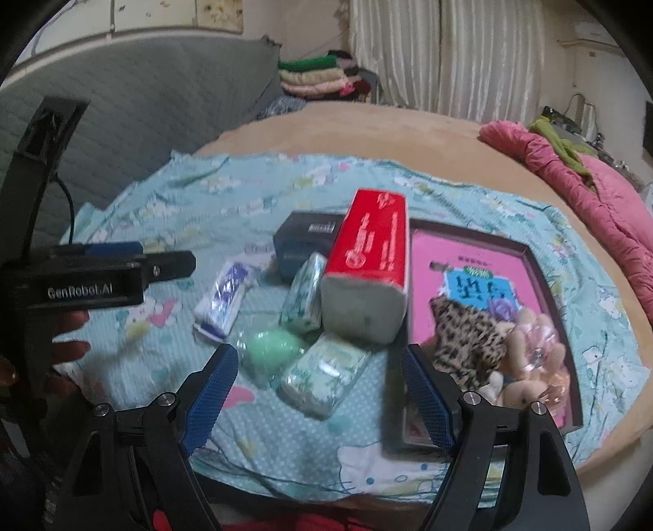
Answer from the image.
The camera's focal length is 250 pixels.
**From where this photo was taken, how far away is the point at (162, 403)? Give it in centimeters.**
6.6

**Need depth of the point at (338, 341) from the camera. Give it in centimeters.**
23.9

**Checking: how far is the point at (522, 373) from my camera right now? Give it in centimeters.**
15.5

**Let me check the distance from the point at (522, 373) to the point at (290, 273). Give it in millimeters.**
280

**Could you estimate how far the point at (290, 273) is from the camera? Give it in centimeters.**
31.5

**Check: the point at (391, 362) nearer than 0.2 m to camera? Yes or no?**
No.

